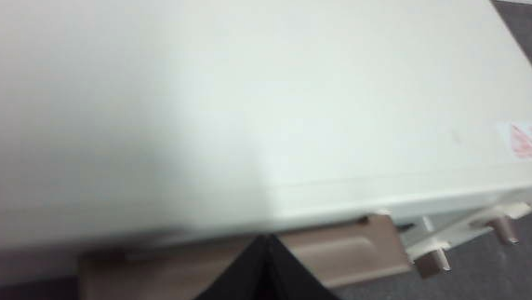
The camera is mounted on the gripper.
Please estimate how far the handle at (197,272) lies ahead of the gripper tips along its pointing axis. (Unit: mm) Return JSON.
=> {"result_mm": 18}
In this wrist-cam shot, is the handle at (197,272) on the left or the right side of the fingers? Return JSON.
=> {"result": "left"}
